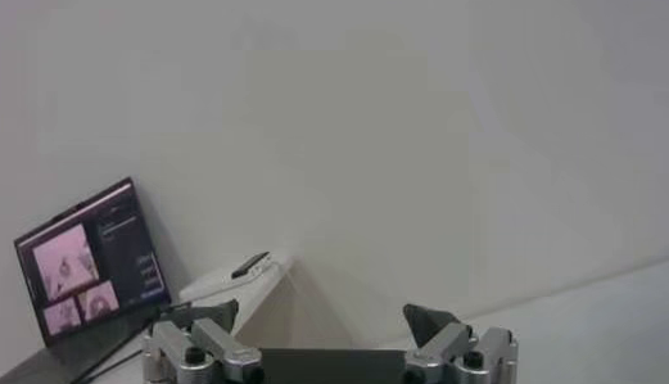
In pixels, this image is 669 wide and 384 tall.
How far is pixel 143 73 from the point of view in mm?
738

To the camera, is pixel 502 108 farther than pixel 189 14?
No

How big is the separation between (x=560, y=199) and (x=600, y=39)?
21.6cm

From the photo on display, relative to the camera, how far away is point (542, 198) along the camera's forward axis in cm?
62.6

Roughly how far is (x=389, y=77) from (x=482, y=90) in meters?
0.13

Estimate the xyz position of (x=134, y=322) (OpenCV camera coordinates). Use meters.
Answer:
(-0.345, 0.225, 0.695)

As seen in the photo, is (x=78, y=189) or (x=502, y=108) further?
(x=78, y=189)

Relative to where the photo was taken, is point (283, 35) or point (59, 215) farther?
point (59, 215)

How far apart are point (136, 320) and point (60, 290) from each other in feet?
0.91

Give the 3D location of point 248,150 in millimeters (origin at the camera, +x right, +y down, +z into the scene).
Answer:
(-148, -70, 717)

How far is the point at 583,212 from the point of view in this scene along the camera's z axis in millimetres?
617

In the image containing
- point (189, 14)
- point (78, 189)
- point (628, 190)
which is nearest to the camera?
point (628, 190)

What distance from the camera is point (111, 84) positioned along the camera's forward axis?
757 millimetres

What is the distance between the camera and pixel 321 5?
648mm

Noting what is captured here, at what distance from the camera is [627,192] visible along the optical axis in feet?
1.97

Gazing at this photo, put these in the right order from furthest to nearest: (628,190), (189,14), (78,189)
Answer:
(78,189)
(189,14)
(628,190)

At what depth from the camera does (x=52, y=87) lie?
788 millimetres

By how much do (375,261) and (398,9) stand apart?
38.6cm

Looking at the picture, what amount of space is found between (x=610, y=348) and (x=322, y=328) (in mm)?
424

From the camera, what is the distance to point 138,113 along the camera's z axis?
2.474 feet

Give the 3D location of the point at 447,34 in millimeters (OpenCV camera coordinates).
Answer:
(158, -223, 616)

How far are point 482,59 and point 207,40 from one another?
0.43 meters

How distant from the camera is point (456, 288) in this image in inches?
26.69
